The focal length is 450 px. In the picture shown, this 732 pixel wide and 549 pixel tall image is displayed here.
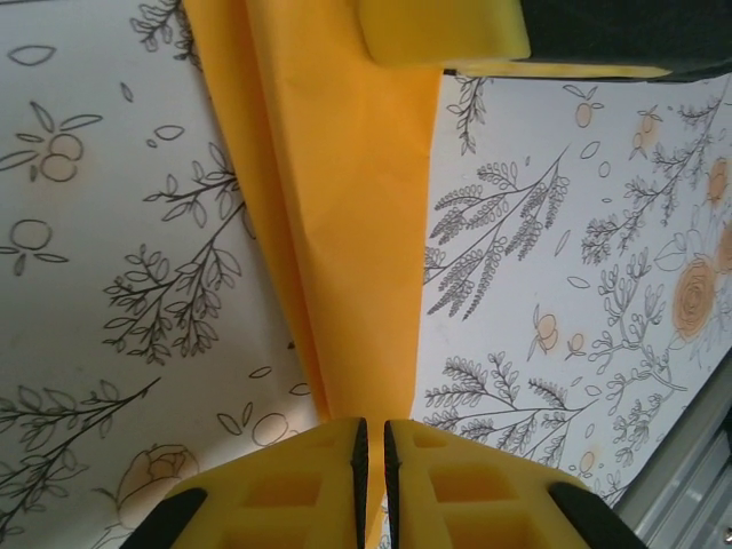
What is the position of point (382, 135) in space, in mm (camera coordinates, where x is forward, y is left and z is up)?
(106, -3, 33)

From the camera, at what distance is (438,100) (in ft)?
0.373

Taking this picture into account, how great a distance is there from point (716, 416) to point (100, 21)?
0.319 metres

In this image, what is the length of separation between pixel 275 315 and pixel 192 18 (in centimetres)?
6.3

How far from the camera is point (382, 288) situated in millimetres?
109

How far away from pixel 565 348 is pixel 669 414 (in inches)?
3.89

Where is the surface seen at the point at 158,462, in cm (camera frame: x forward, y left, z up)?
(9.5, 4.6, -4.0)

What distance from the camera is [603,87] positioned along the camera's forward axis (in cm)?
15.4

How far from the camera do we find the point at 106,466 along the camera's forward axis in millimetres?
90

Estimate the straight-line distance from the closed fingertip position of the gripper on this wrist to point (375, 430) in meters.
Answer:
0.021

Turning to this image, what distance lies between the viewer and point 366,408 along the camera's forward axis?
110 mm

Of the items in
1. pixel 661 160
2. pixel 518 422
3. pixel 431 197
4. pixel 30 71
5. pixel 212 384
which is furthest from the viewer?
pixel 661 160

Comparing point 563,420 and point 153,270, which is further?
point 563,420

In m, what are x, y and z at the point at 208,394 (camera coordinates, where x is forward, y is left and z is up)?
(0.099, 0.036, -0.026)

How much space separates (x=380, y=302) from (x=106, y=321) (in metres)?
0.059

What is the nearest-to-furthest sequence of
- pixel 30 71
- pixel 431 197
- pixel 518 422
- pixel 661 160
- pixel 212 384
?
pixel 30 71
pixel 212 384
pixel 431 197
pixel 518 422
pixel 661 160

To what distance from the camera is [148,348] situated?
0.091m

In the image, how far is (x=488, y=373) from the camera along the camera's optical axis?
0.145 m

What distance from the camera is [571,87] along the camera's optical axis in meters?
0.146

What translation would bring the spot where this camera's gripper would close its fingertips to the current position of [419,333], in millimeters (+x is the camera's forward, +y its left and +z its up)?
(27, -11, 19)

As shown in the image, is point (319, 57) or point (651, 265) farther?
point (651, 265)

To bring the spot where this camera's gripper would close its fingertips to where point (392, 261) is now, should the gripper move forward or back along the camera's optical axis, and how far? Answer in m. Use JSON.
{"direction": "forward", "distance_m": 0.017}

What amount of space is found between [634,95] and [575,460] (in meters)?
0.143

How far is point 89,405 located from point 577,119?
161 mm

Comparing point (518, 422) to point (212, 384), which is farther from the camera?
point (518, 422)

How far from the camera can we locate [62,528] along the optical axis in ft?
0.288

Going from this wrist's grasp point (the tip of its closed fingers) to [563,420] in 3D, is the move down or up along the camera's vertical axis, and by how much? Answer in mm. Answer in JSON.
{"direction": "down", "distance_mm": 21}
